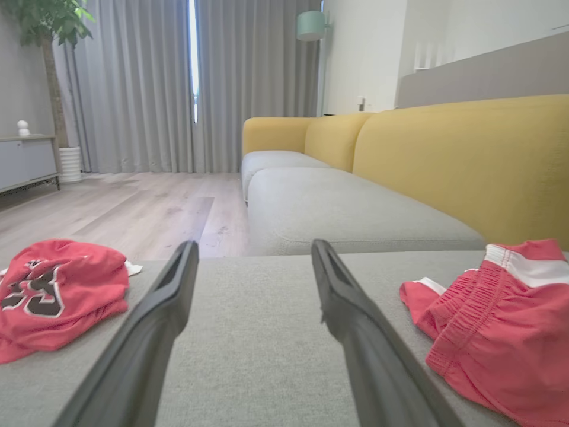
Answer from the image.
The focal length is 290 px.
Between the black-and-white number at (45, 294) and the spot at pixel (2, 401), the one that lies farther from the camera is the black-and-white number at (45, 294).
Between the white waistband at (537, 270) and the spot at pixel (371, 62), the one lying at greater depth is the spot at pixel (371, 62).
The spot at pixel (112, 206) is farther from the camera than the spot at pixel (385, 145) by 0.66m.
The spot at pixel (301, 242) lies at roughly 0.67m from the camera.
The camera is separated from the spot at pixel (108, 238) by 1.46m.
